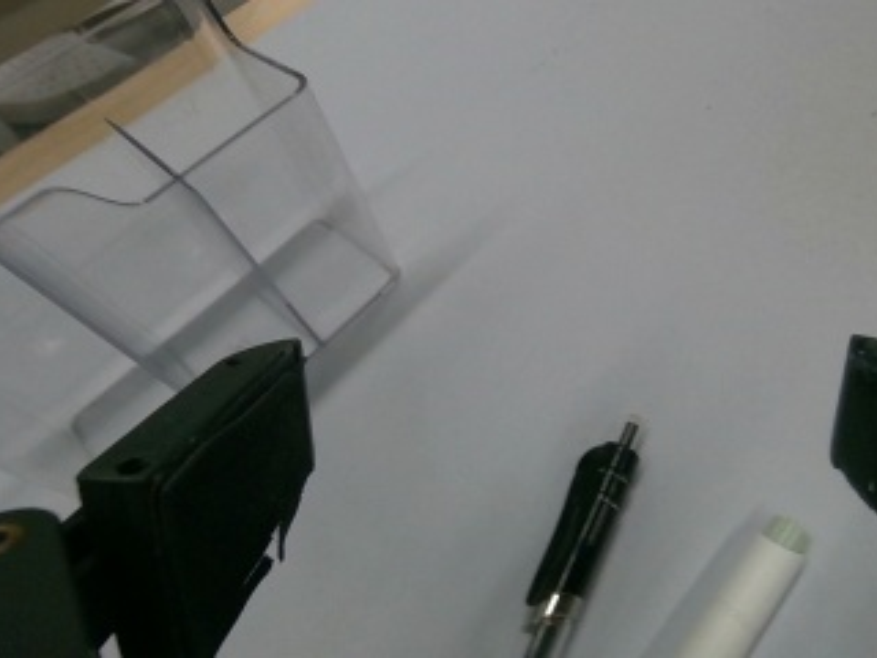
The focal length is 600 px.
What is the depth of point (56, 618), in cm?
4.9
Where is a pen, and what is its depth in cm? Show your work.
Position in the image: (604, 470)
Edges: (556, 527), (605, 546)
Span in pixels = sqrt((605 - 556)**2 + (546 - 527)**2) = 53 px
Real span ~ 1.4 cm
Depth = focal length * real span / span in pixels = 600 * 1.4 / 53 = 15.8 cm
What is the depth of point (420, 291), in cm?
22.9
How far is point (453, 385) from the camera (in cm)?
20.5
